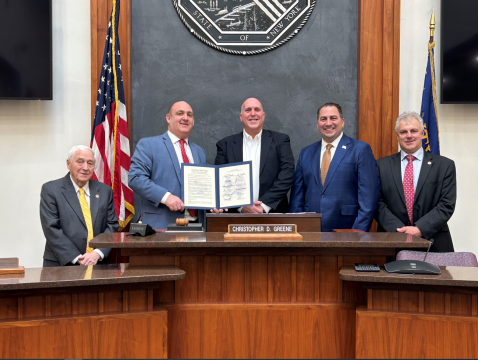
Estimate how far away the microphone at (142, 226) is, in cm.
273.8
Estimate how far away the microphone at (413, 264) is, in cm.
235.7
